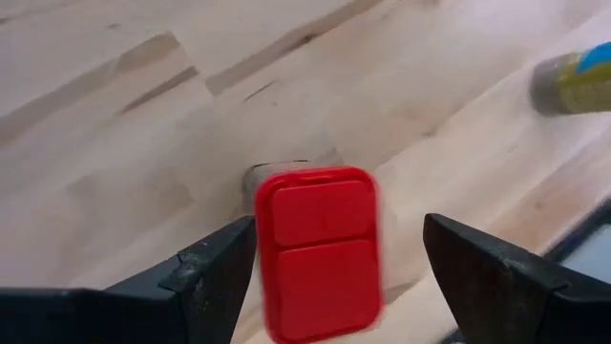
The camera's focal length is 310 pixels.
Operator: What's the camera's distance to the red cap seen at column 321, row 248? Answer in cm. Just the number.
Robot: 11.3
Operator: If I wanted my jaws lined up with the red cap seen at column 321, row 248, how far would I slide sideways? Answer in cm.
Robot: left: 0.5
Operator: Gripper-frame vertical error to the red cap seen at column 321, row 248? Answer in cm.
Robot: down: 0.9
